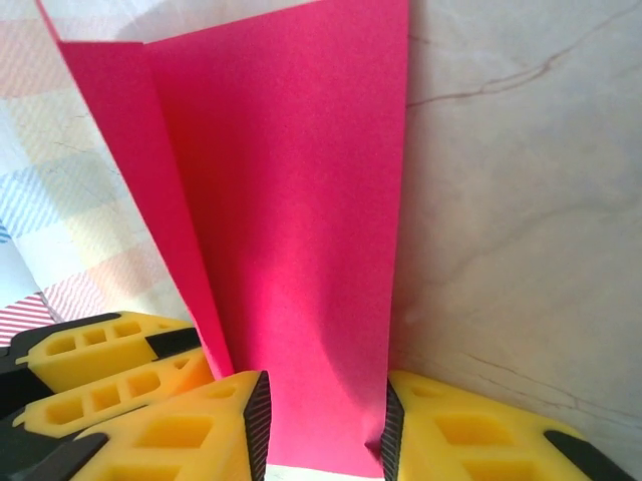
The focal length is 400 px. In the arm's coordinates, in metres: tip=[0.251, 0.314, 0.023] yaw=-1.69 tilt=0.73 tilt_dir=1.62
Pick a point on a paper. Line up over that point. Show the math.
Paper: pixel (291, 201)
Going straight down, the gripper lands at: (340, 372)
Gap right in the image ≈ -0.014 m
Gap up in the image ≈ 0.042 m
Image right, in the arm's axes = (cos(yaw), sin(yaw)) = (cos(-1.69), sin(-1.69)) = (-0.119, -0.993)
Image up, in the arm's axes = (-sin(yaw), cos(yaw)) = (0.993, -0.119)
Move = gap right * image right + gap up * image up = -0.014 * (-0.119, -0.993) + 0.042 * (0.993, -0.119) = (0.043, 0.009) m
New position = tip + move = (0.251, 0.314) + (0.043, 0.009) = (0.294, 0.323) m
Length of the move = sqrt(0.043^2 + 0.009^2) = 0.044 m
Lined up to begin with (within 0.02 m)? 0.044 >= 0.02, so no
